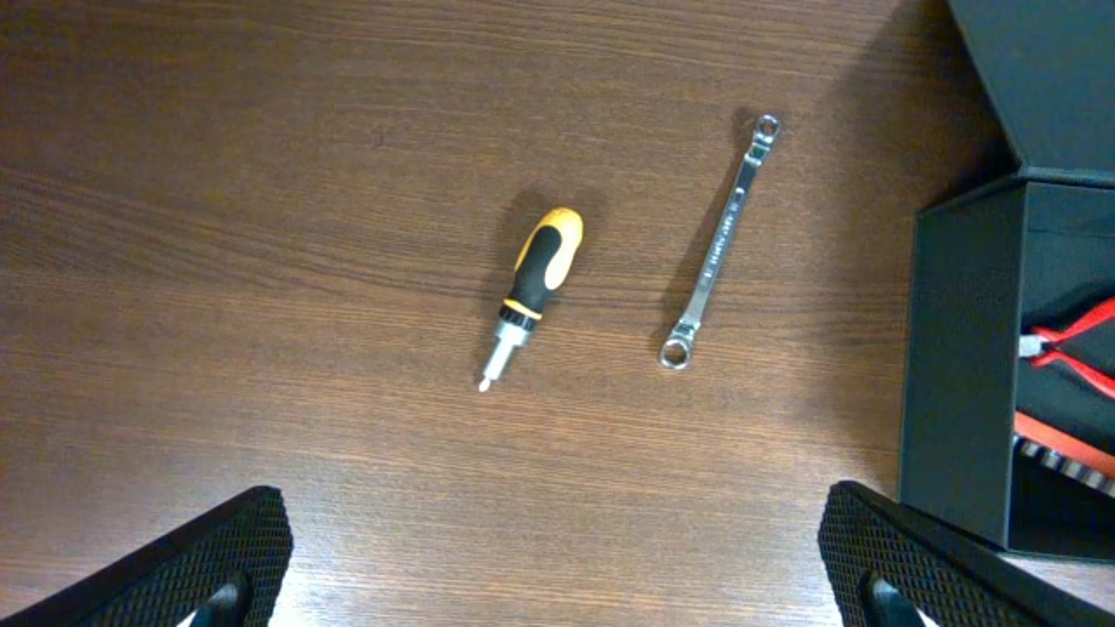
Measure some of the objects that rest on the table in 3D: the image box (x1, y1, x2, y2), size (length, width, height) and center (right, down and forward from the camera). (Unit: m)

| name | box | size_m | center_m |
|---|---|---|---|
| yellow black screwdriver | [479, 207, 584, 392] | [0.114, 0.029, 0.031] | [-0.017, -0.006, 0.339] |

